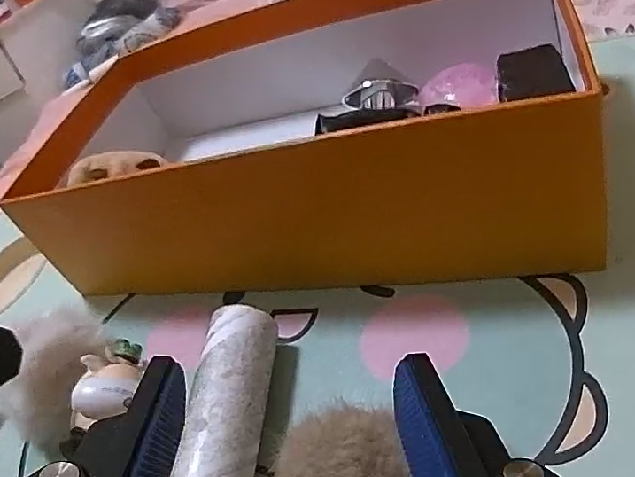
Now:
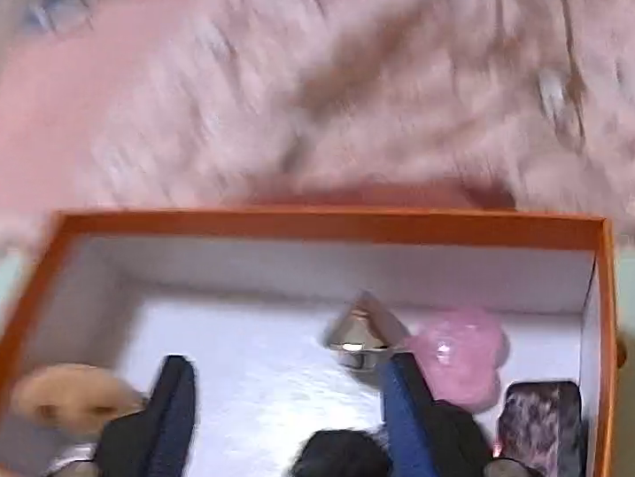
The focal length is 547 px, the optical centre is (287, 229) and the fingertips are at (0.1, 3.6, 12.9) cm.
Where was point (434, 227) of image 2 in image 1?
out of view
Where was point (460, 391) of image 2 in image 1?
[466, 106]
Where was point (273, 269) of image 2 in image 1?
[296, 69]
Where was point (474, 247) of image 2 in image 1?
out of view
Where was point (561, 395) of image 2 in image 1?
[541, 53]
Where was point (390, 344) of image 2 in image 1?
[398, 81]
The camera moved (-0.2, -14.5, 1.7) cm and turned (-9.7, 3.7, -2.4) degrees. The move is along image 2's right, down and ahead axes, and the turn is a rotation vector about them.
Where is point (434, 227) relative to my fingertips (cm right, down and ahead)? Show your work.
Match in image 1: out of view, so can't triangulate
Depth ≈ 19.1 cm
Right of the camera ≈ 5.3 cm
Down from the camera ≈ -0.1 cm
From the fingertips = (right, down, depth) − fingertips = (5.3, -0.1, 19.1) − (0.1, 3.6, 12.9) = (5.2, -3.7, 6.2) cm
Would closing now pinch that exact spot? no
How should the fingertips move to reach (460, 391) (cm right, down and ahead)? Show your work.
Match in image 1: (466, 106)
Lens distortion: noticeable, but triangulation still works here
With the camera's turn undone = (466, 106) rotated by (9.7, -3.7, 2.4) degrees = (443, 15)
Disparity in y = 15 − 391 = -376 px
Pixels from centre = 15 − 229 = -214 px
Depth = (focal length × move down − pixels from centre × move ahead) ÷ disparity = (547 × (-14.5) − (-214) × 1.7) ÷ (-376) = (-7931.5 − (-363.8)) ÷ (-376) = -7567.7 ÷ (-376) = 20.1 cm
Right of the camera ≈ 6.8 cm
Down from the camera ≈ 6.4 cm
From the fingertips = (right, down, depth) − fingertips = (6.8, 6.4, 20.1) − (0.1, 3.6, 12.9) = (6.7, 2.8, 7.2) cm
Would closing now pinch that exact spot? no
